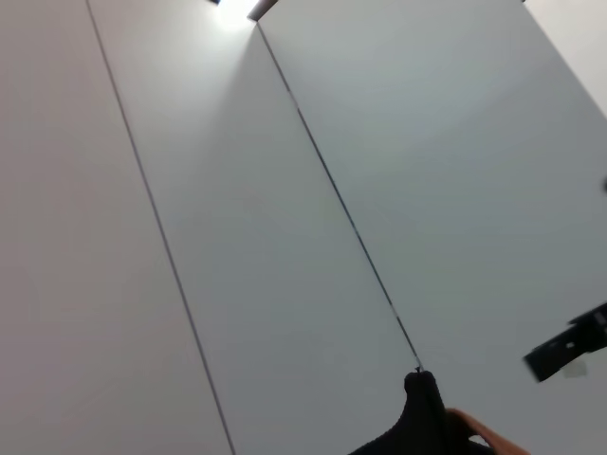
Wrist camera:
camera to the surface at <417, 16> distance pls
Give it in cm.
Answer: 97.9 cm
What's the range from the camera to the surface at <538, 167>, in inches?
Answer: 33.4 in
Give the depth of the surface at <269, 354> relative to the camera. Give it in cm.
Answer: 71.2 cm
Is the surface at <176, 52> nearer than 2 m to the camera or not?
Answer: Yes
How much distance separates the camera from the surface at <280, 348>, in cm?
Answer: 73.0 cm
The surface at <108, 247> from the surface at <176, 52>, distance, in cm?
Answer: 41.2 cm
